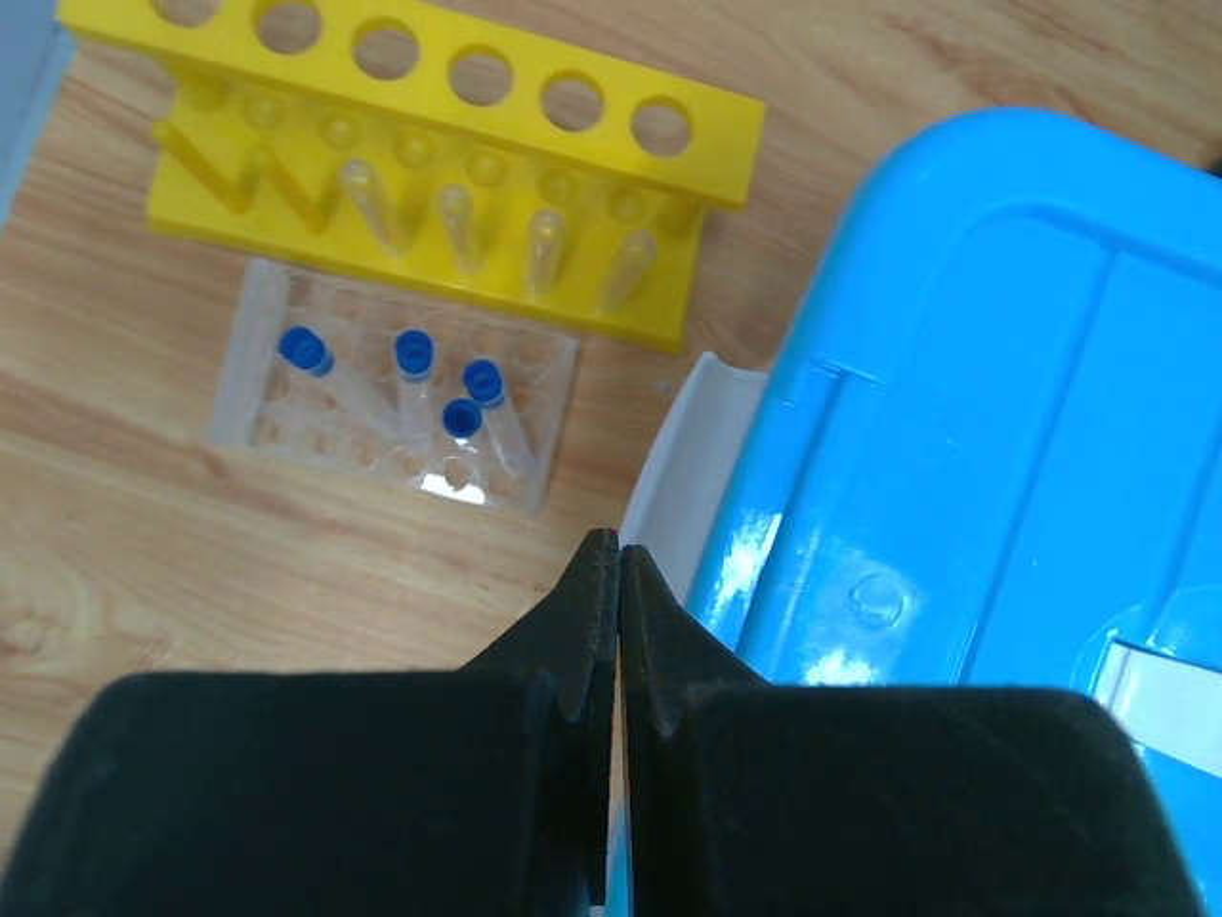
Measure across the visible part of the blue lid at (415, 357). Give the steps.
Actual size ≈ 1.7 cm
Edge pixels: (415, 329), (415, 379)
Apparent size = 379 - 329 = 50 px
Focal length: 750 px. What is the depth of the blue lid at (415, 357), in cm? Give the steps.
Distance from the camera = focal length * actual size / apparent size = 750 * 1.7 / 50 = 25.5 cm
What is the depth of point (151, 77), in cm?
32.0
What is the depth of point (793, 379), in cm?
16.0
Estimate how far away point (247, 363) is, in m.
0.32
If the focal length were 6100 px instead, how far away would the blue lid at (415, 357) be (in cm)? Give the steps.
Distance from the camera = focal length * actual size / apparent size = 6100 * 1.7 / 50 = 207.4 cm
